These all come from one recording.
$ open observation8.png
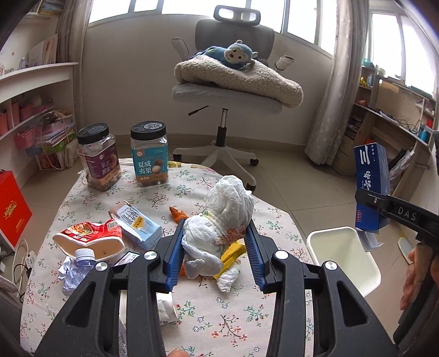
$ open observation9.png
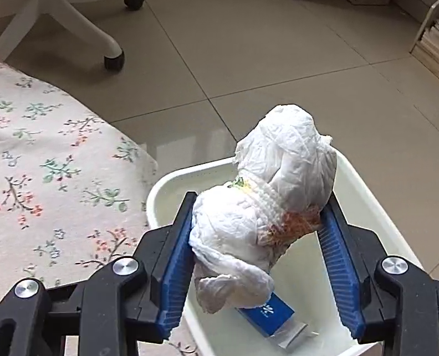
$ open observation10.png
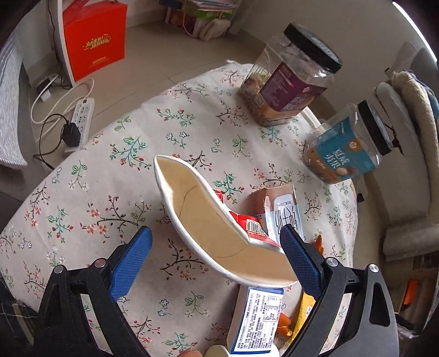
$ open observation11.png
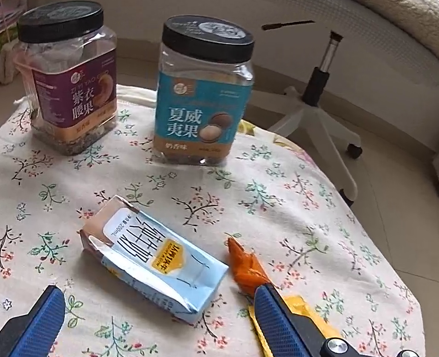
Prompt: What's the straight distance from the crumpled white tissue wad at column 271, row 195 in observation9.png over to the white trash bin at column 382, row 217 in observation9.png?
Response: They're about 26.8 cm apart.

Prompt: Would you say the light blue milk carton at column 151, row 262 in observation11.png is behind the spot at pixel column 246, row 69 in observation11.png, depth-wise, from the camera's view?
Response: no

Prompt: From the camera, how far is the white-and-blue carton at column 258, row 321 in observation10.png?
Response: The white-and-blue carton at column 258, row 321 in observation10.png sits about 13.8 cm away.

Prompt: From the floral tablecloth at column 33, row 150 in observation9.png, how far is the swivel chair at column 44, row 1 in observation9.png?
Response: The distance is about 61.1 cm.

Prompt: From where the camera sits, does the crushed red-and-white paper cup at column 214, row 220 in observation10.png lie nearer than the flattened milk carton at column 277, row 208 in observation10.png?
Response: yes

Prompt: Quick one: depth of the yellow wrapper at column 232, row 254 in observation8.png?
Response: It's roughly 26.2 cm from the lens.

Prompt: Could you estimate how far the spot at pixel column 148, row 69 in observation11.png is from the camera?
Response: It's about 107.1 cm away.

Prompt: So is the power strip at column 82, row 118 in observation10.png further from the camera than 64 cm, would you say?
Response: no

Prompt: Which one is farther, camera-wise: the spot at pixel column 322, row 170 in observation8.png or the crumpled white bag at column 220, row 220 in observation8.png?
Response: The spot at pixel column 322, row 170 in observation8.png, it's more distant.

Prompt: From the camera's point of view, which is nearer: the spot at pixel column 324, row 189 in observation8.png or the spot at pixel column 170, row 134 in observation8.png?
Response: The closer one is the spot at pixel column 324, row 189 in observation8.png.

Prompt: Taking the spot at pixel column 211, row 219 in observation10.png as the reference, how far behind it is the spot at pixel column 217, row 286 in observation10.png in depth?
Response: That's about 6.0 cm.

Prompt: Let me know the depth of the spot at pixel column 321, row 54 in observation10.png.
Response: It's roughly 12.7 cm from the lens.

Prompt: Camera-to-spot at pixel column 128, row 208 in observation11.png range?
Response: Looks like 23.7 cm.

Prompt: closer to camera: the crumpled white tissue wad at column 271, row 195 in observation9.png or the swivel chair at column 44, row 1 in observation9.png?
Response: That's the crumpled white tissue wad.

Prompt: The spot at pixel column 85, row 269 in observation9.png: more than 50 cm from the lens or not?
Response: no

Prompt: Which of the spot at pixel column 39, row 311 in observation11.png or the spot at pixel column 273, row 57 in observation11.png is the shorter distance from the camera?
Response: The spot at pixel column 39, row 311 in observation11.png is in front.

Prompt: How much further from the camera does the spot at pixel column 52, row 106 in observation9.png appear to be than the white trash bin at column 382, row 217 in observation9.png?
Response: By about 6.2 cm.

